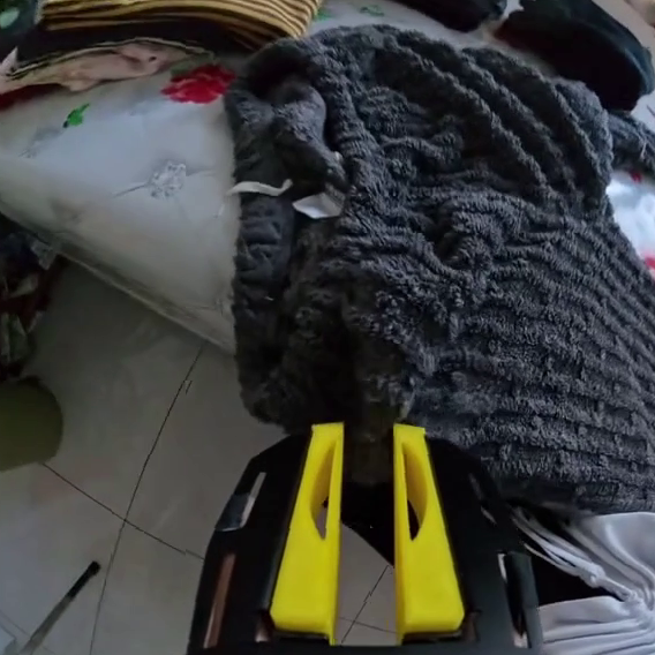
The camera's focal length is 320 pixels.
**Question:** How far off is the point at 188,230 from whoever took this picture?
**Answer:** 29.0 cm

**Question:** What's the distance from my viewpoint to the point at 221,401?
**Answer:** 117.8 cm

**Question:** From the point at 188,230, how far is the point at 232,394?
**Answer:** 98.6 cm

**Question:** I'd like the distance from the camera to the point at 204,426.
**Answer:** 114.8 cm

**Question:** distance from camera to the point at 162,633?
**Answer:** 88.0 cm

